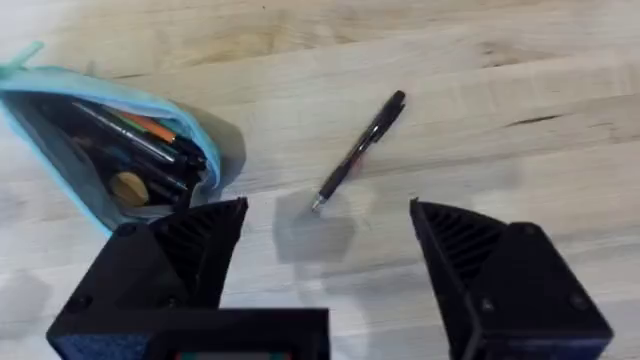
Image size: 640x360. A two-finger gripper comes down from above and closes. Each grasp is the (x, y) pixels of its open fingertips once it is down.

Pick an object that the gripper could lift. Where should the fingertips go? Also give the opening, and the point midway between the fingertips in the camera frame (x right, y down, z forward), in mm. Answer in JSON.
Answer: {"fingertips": [[347, 135], [375, 157]], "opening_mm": 35, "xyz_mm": [36, -28, 357]}

